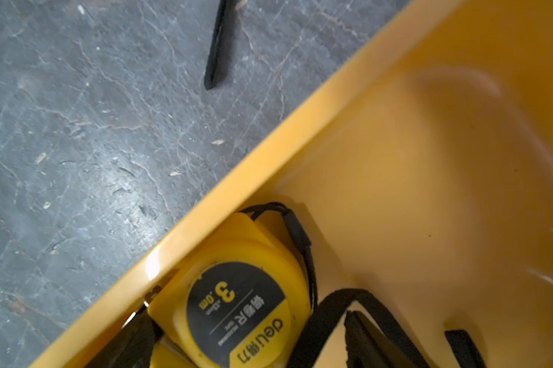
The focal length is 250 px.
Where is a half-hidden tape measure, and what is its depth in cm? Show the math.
Position in the image: (232, 307)
Opposite edges: (191, 359), (309, 240)
Span in the image = sqrt((309 - 191)^2 + (359 - 240)^2) = 168 px
Real span: about 6.6 cm
Depth = focal length * real span / span in the image = 250 * 6.6 / 168 = 9.8 cm
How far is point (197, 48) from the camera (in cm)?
11.0
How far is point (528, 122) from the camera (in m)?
0.104
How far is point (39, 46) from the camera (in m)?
0.114
